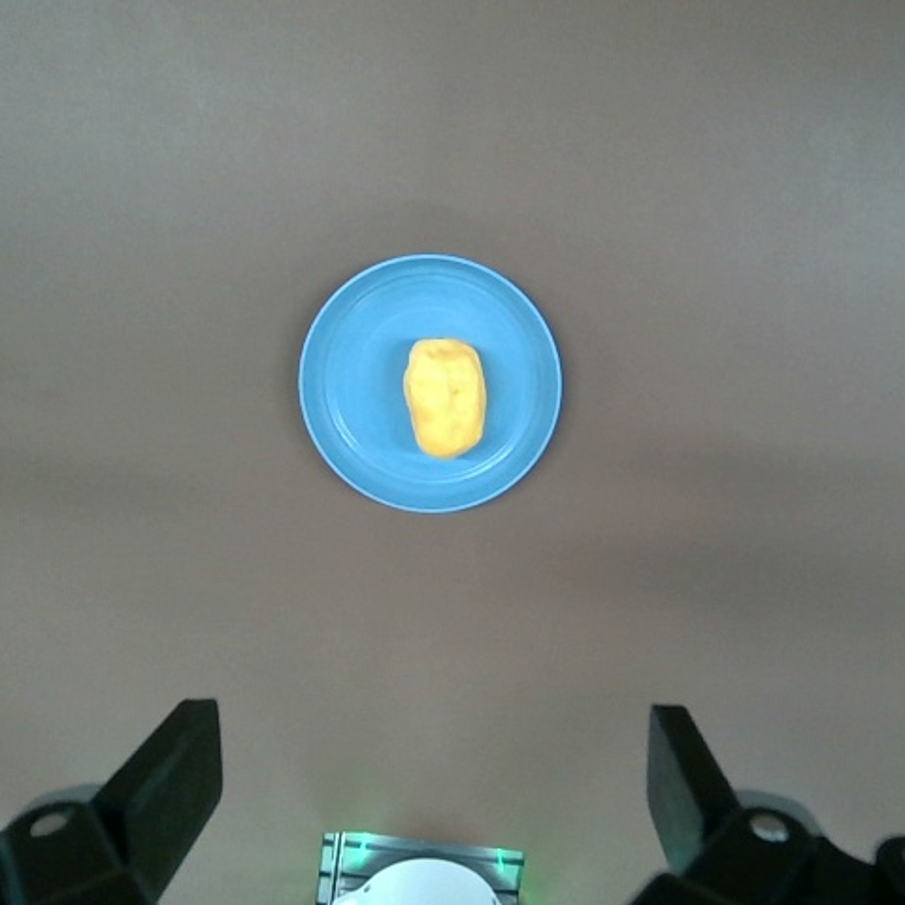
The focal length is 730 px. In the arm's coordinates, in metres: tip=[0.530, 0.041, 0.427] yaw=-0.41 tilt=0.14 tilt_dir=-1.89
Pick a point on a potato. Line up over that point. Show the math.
Potato: at (445, 396)
Where the gripper would land: (461, 405)
Offset right in the image ≈ -0.011 m
Offset up in the image ≈ 0.006 m
Image right, in the arm's axes = (cos(yaw), sin(yaw)) = (cos(-0.41), sin(-0.41)) = (0.917, -0.399)
Image up, in the arm's axes = (-sin(yaw), cos(yaw)) = (0.399, 0.917)
Move = offset right * image right + offset up * image up = -0.011 * (0.917, -0.399) + 0.006 * (0.399, 0.917) = (-0.008, 0.010) m
Target = tip + move = (0.530, 0.041) + (-0.008, 0.010) = (0.522, 0.051) m
Length of the move = sqrt((-0.008)^2 + 0.010^2) = 0.013 m
Lined up already (within 0.02 m)? 0.013 < 0.02, so yes
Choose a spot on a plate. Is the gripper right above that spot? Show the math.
Plate: at (344, 389)
Where the gripper would land: (461, 405)
Offset right in the image ≈ -0.092 m
Offset up in the image ≈ 0.007 m
Image right, in the arm's axes = (cos(yaw), sin(yaw)) = (cos(-0.41), sin(-0.41)) = (0.917, -0.399)
Image up, in the arm's axes = (-sin(yaw), cos(yaw)) = (0.399, 0.917)
Move = offset right * image right + offset up * image up = -0.092 * (0.917, -0.399) + 0.007 * (0.399, 0.917) = (-0.082, 0.043) m
Target = tip + move = (0.530, 0.041) + (-0.082, 0.043) = (0.448, 0.084) m
Length of the move = sqrt((-0.082)^2 + 0.043^2) = 0.093 m
Lined up (within 0.02 m)? 0.093 >= 0.02, so no
